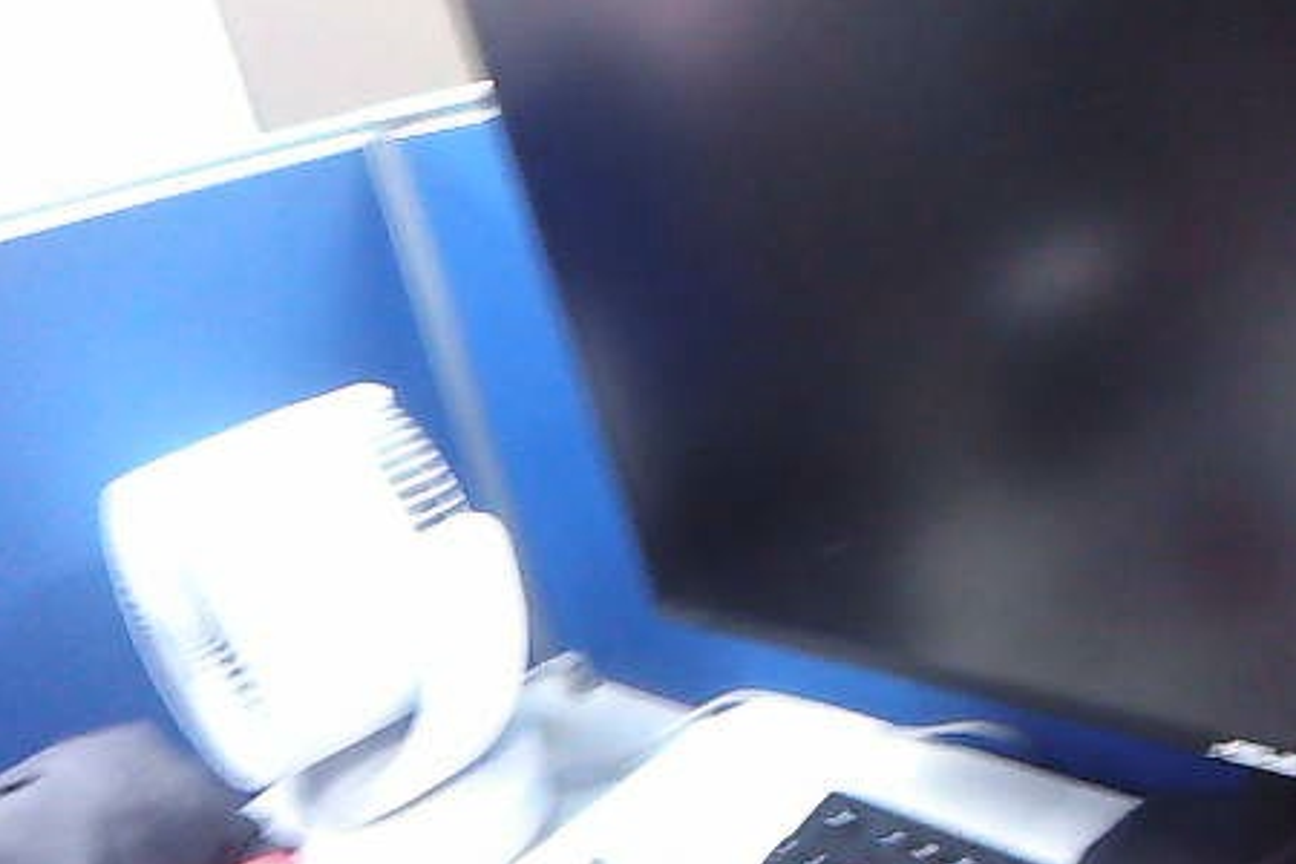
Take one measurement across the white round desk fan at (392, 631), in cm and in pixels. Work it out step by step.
True size: about 22.0 cm
Edges: (192, 739), (517, 564)
Size in the image = sqrt((517 - 192)^2 + (739 - 564)^2) = 369 px
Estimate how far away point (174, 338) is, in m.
0.864
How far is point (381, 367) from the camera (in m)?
0.977
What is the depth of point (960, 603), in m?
0.497
